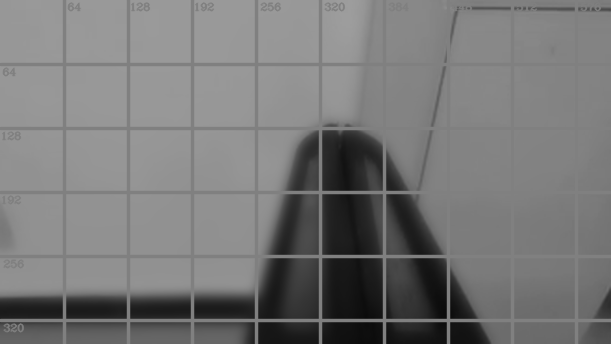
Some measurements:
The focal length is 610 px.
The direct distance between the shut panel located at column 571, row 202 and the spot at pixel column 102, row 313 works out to 0.72 m.
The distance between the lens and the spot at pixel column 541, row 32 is 0.40 m.
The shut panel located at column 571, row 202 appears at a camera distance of 0.51 m.
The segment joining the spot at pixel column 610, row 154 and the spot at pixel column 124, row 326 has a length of 0.76 m.
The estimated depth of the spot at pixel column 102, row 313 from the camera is 0.95 m.
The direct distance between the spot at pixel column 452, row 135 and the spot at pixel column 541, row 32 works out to 0.09 m.
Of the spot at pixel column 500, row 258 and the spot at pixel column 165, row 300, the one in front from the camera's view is the spot at pixel column 500, row 258.
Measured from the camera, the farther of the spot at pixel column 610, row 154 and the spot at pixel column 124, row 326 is the spot at pixel column 124, row 326.
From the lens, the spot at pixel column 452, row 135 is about 0.45 m away.
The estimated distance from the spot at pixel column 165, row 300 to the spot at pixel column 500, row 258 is 0.56 m.
